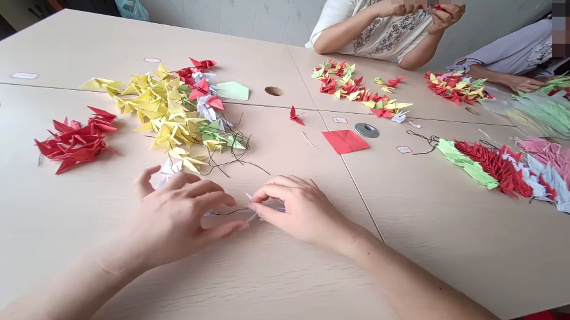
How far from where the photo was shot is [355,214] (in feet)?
1.118

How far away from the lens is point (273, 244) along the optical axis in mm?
272

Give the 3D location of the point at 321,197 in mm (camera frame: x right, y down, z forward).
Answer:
(42, 58, 249)

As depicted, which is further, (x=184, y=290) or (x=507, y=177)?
(x=507, y=177)

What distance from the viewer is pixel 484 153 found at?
1.836 feet

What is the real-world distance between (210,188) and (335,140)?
0.302 meters

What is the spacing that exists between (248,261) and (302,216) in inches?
4.23

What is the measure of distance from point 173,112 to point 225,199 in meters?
0.221

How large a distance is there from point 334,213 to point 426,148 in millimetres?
434

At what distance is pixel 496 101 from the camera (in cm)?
90.6

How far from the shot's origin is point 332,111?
0.542 metres

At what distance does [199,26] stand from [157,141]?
1.802 metres

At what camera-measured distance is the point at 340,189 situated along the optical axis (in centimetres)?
36.2

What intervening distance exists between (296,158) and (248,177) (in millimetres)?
105

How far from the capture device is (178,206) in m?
0.192

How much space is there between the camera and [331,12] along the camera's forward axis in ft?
2.306

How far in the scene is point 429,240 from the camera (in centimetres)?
34.9

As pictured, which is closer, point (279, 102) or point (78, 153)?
point (78, 153)

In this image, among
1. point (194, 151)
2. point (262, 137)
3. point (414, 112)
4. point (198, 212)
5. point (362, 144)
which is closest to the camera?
point (198, 212)

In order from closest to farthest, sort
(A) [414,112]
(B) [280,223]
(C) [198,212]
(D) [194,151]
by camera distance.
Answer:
(C) [198,212] < (B) [280,223] < (D) [194,151] < (A) [414,112]

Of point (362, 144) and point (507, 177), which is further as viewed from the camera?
point (507, 177)

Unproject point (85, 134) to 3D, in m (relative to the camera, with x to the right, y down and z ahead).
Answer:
(-0.303, -0.050, 0.278)

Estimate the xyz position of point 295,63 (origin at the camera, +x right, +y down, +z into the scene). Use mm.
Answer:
(33, -442, 689)
